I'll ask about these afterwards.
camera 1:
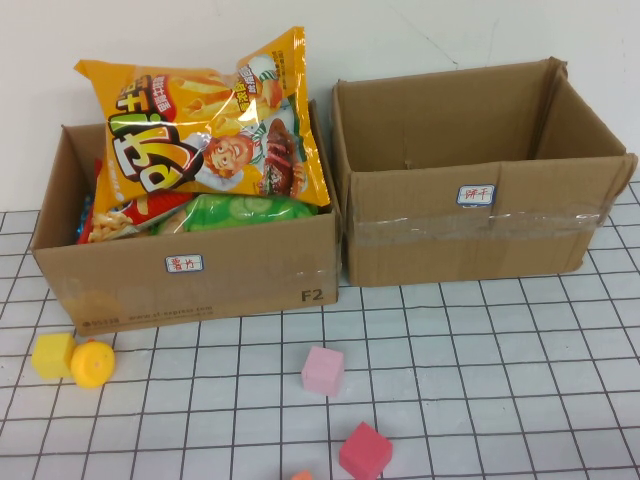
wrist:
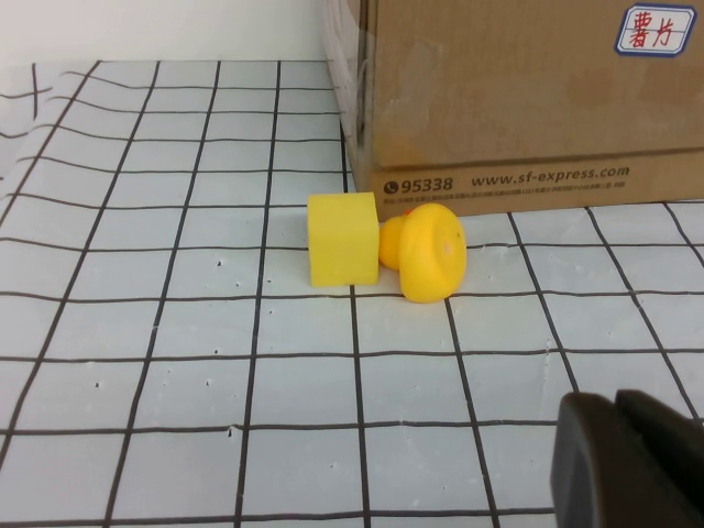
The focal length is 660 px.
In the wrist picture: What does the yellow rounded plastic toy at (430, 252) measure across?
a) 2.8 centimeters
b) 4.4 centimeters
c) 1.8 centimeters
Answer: b
